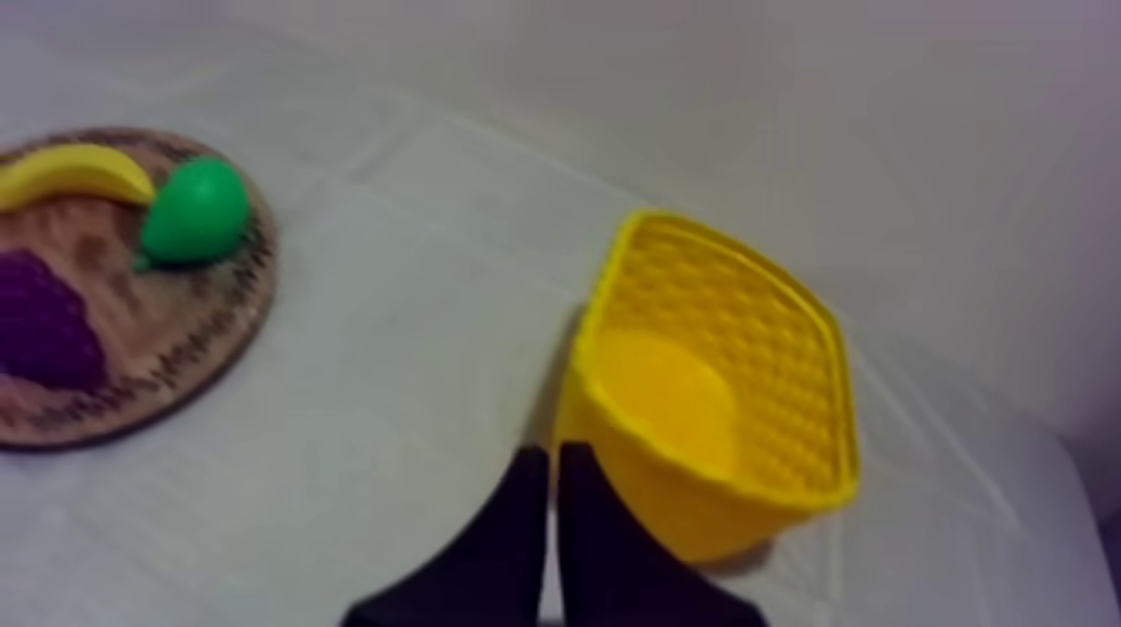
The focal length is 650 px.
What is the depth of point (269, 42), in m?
0.605
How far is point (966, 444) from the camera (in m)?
0.565
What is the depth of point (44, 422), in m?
0.251
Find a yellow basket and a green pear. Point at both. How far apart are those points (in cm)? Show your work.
Yellow basket: at (706, 399), depth ≈ 47.0 cm
Green pear: at (192, 232), depth ≈ 34.7 cm
Offset in the image plane ≈ 35.0 cm
Depth offset = 47.0 − 34.7 = 12.3 cm
Straight-line distance = √(offset in the image plane² + depth offset²) = √(35.0² + 12.3²) = 37.1 cm
